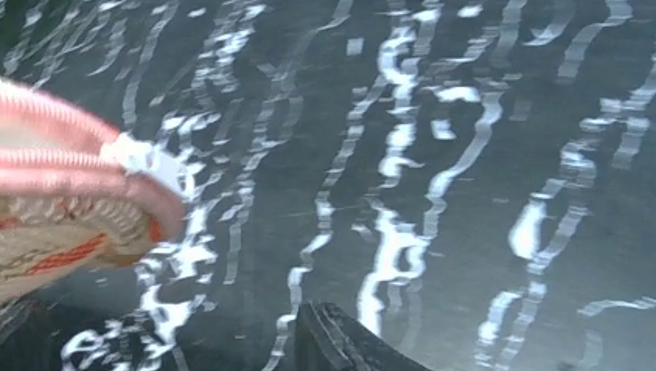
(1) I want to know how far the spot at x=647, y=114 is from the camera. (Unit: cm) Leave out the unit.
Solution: 32.8
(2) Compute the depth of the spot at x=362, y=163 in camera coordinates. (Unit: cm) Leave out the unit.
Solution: 34.5
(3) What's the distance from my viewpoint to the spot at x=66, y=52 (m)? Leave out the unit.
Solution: 0.418
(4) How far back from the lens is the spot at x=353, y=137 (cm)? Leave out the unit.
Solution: 35.2
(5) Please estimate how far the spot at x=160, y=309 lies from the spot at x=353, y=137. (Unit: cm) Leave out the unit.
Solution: 13.2
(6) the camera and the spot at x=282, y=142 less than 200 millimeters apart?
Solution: no
